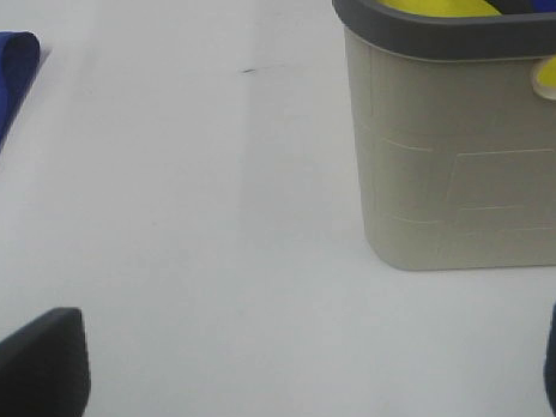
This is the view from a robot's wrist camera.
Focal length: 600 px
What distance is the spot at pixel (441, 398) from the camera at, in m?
0.360 m
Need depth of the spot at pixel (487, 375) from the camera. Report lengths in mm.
364 mm
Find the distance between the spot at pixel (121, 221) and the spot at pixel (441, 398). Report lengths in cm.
26.5 cm
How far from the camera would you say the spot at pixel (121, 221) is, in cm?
47.0 cm
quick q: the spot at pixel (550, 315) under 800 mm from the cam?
yes
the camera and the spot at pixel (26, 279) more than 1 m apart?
no
